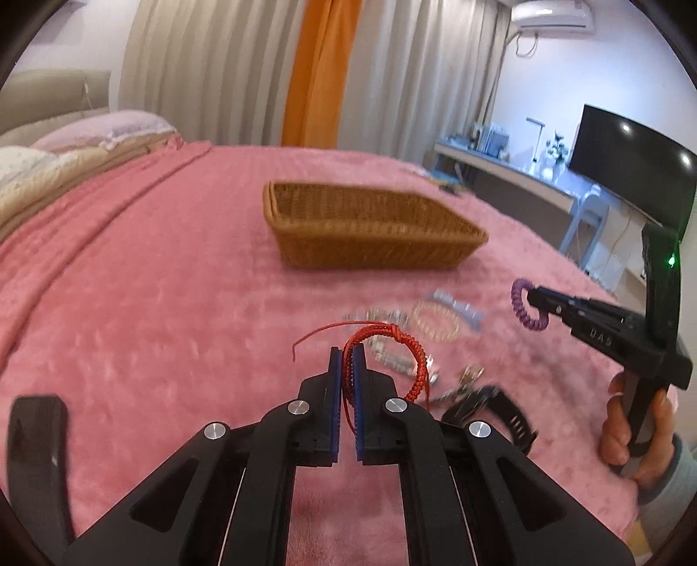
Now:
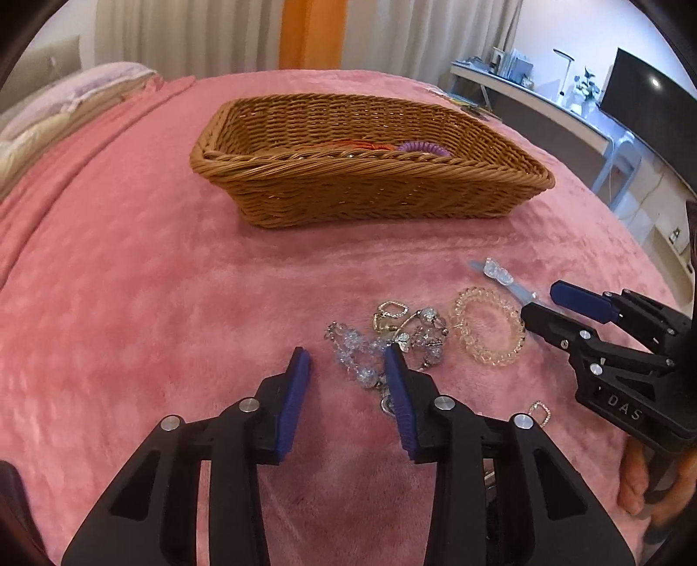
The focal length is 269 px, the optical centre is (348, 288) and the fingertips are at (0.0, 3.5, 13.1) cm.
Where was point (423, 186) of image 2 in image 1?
[397, 248]
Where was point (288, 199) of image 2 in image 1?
[318, 251]
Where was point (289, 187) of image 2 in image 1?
[319, 244]
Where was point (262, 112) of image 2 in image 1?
[291, 194]
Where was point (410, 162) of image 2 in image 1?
[386, 232]
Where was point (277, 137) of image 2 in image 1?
[299, 212]
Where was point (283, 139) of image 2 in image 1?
[304, 214]
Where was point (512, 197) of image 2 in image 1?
[456, 253]
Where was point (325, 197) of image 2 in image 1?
[338, 252]
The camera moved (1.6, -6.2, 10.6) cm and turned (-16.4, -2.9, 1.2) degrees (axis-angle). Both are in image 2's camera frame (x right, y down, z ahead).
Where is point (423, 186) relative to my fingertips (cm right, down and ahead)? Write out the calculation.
Match in image 1: (397, 248)
Lens distortion: too large to triangulate
Depth by eye ≈ 16.2 cm
Right of the camera ≈ 4.9 cm
Down from the camera ≈ -6.6 cm
Offset = (right, down, depth) − fingertips = (4.9, -6.6, 16.2) − (0.0, 3.5, 13.1) = (4.9, -10.1, 3.1) cm
If I closed now, would that point be between the fingertips? no
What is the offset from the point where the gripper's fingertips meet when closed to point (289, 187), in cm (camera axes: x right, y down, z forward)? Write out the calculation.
Match in image 1: (319, 244)
Lens distortion: too large to triangulate
Depth by eye ≈ 13.2 cm
Right of the camera ≈ -3.1 cm
Down from the camera ≈ -5.3 cm
Offset = (right, down, depth) − fingertips = (-3.1, -5.3, 13.2) − (0.0, 3.5, 13.1) = (-3.1, -8.8, 0.1) cm
If I closed now, would that point be between the fingertips? no
